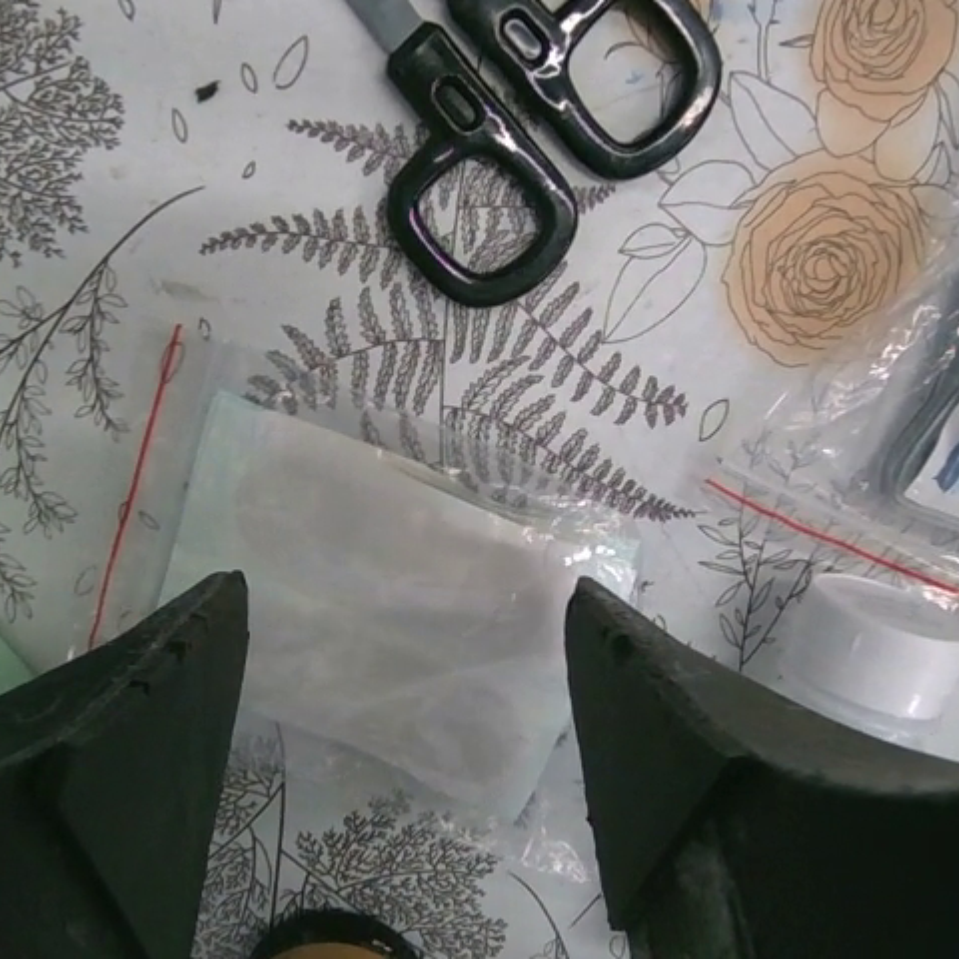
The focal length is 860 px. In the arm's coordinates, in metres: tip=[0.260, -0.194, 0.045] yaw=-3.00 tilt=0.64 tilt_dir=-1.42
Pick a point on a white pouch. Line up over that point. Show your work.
White pouch: at (412, 580)
Going straight down, the gripper lands at: (404, 543)
Offset right in the image ~ 0.002 m
Offset up in the image ~ -0.008 m
Image right, in the arm's axes = (cos(yaw), sin(yaw)) = (cos(-3.00), sin(-3.00)) = (-0.990, -0.141)
Image up, in the arm's axes = (-sin(yaw), cos(yaw)) = (0.141, -0.990)
Move = offset right * image right + offset up * image up = 0.002 * (-0.990, -0.141) + (-0.008) * (0.141, -0.990) = (-0.003, 0.008) m
Goal = tip + move = (0.260, -0.194) + (-0.003, 0.008) = (0.257, -0.186) m
Length of the move = sqrt((-0.003)**2 + 0.008**2) = 0.009 m
Lined up already (within 0.02 m)? 0.009 < 0.02, so yes
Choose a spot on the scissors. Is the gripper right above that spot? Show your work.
Scissors: at (488, 130)
Going straight down, the gripper lands at: (404, 543)
Offset right in the image ~ 0.015 m
Offset up in the image ~ 0.080 m
Image right, in the arm's axes = (cos(yaw), sin(yaw)) = (cos(-3.00), sin(-3.00)) = (-0.990, -0.141)
Image up, in the arm's axes = (-sin(yaw), cos(yaw)) = (0.141, -0.990)
Move = offset right * image right + offset up * image up = 0.015 * (-0.990, -0.141) + 0.080 * (0.141, -0.990) = (-0.004, -0.081) m
Goal = tip + move = (0.260, -0.194) + (-0.004, -0.081) = (0.256, -0.275) m
Length of the move = sqrt((-0.004)**2 + (-0.081)**2) = 0.081 m
Lined up (within 0.02 m)? 0.081 >= 0.02, so no
